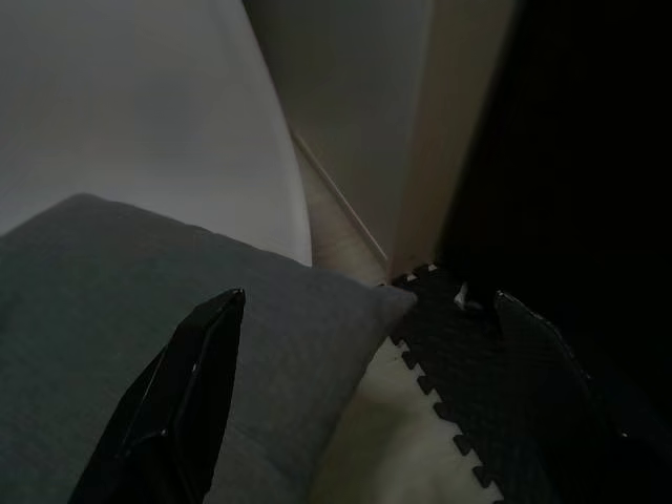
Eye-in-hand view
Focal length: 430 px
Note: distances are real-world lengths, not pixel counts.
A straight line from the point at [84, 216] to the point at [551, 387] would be 0.43m long.
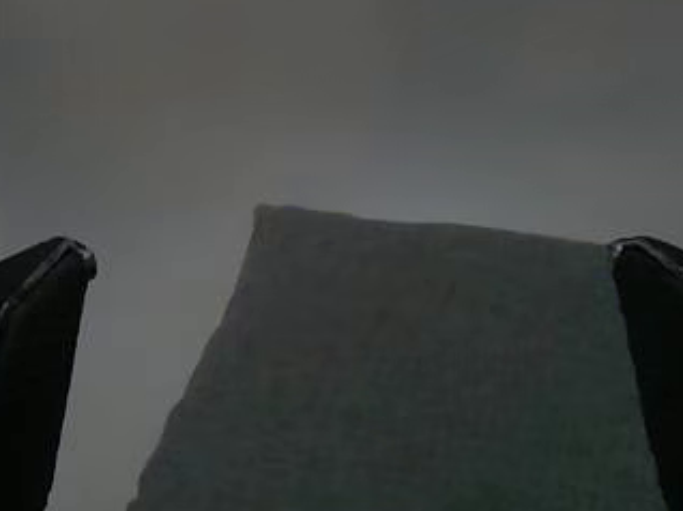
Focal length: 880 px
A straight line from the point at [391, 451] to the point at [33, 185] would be 0.22m long.
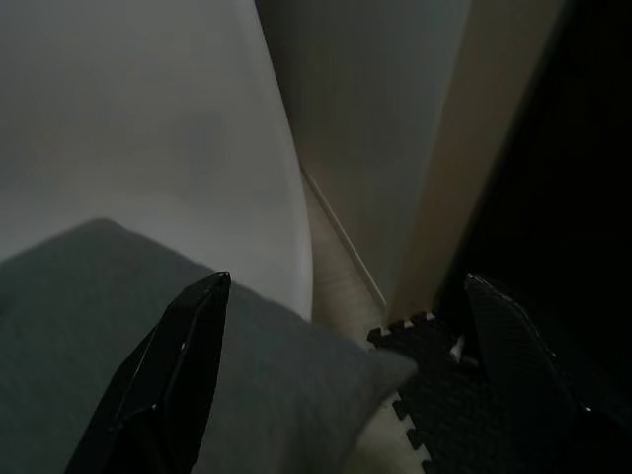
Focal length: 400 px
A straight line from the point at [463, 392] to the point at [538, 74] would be 0.54m long.
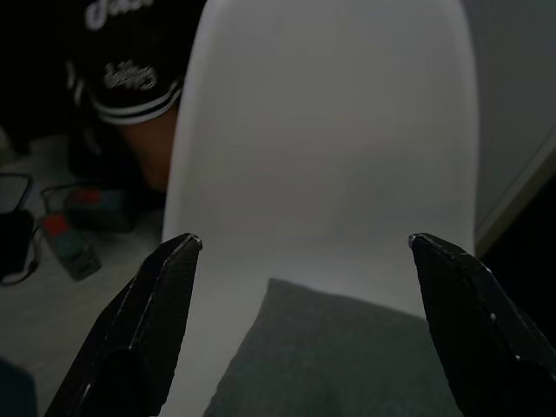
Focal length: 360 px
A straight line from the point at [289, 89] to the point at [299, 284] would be 0.25m long.
